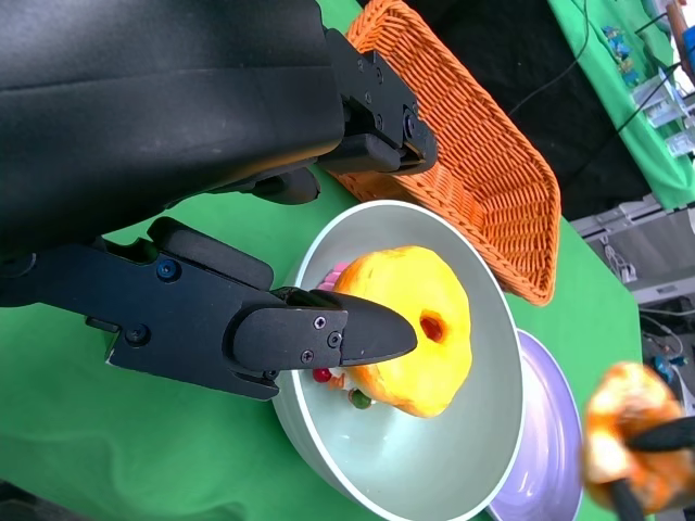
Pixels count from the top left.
**Question:** how far is the point at (419, 73) from the point at (512, 43) in real life
[centimeters] Format: JSON
**Answer:** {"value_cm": 48.2}

**Question:** Need depth of the point at (512, 43) from the camera. [centimeters] Format: JSON
**Answer:** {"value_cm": 80.0}

**Question:** Can you tell how far the point at (551, 97) is from the camera in centimeters? Format: JSON
**Answer:** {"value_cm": 85.1}

